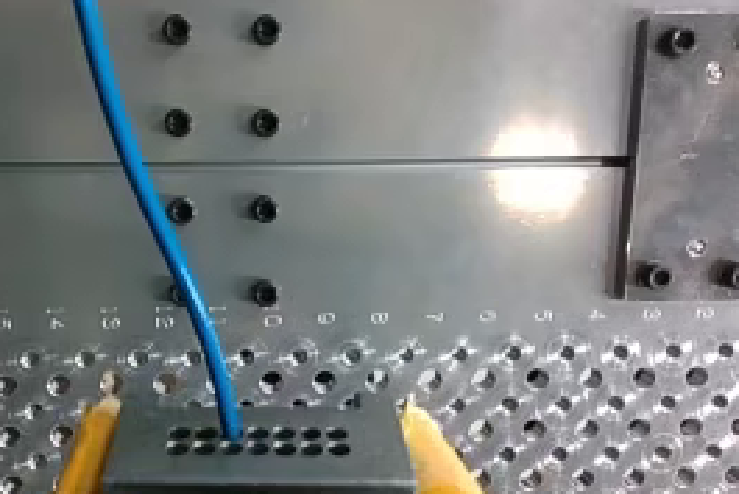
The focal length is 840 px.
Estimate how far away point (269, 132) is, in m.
0.291
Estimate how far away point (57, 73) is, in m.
0.290
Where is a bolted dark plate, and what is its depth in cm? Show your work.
Location: (701, 157)
Edges: (687, 300), (715, 14)
Span in pixels = √((715 − 687)² + (300 − 14)²) = 287 px
Real span ≈ 9.9 cm
Distance = focal length × real span / span in pixels = 840 × 9.9 / 287 = 29.0 cm
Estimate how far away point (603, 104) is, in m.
0.296
